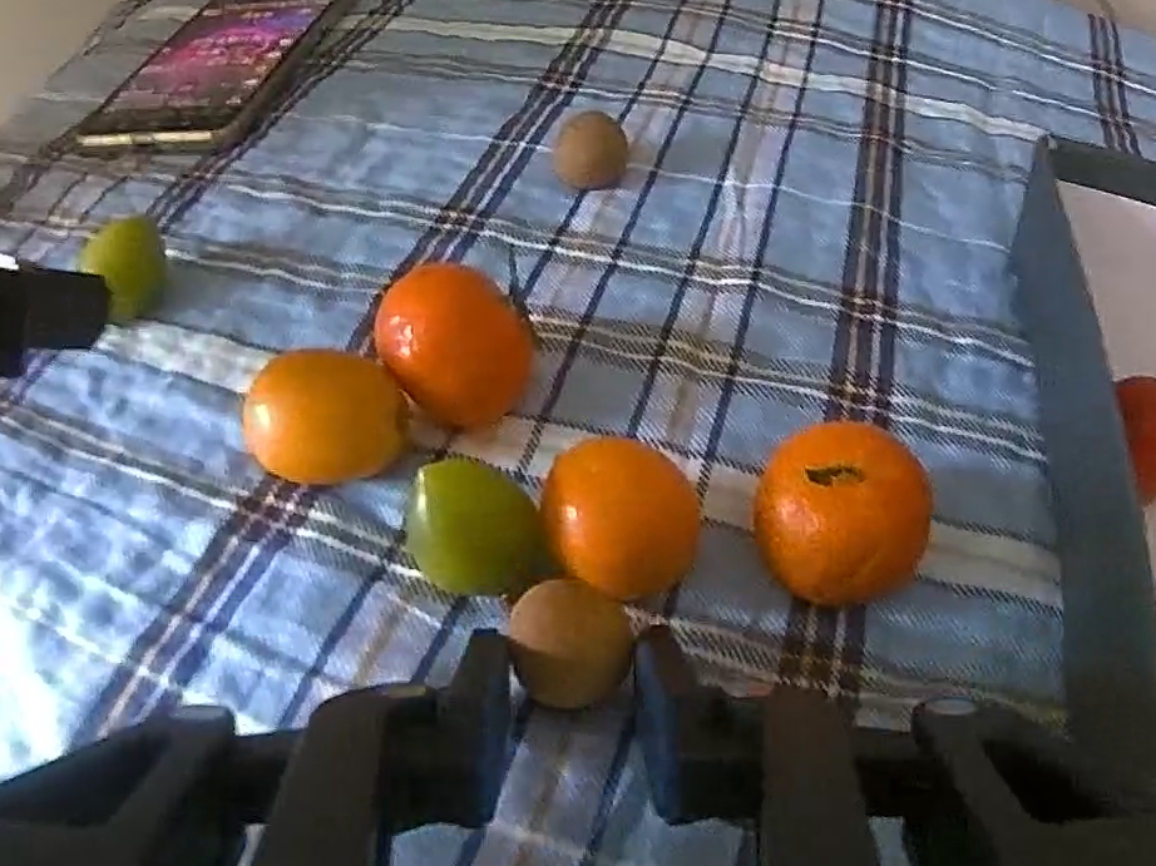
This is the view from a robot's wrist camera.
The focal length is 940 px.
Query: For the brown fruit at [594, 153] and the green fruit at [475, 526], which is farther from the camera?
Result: the brown fruit
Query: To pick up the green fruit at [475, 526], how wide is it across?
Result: 1.0 inches
